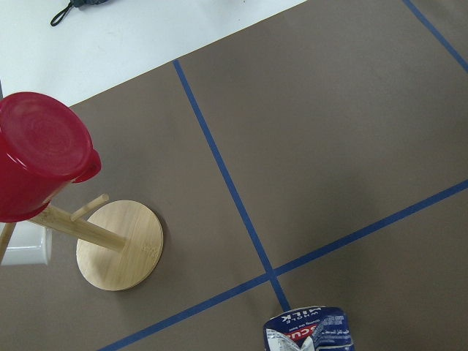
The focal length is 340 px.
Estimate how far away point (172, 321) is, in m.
0.44
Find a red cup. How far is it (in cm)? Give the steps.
Position in the image: (47, 153)
Edges: (50, 97), (50, 200)
Span in pixels = 200 - 97 = 103 px
Physical span ≈ 7.3 cm
Depth = focal length × physical span / span in pixels = 340 × 7.3 / 103 = 24.1 cm
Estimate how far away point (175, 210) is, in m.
0.49
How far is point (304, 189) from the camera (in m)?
0.48
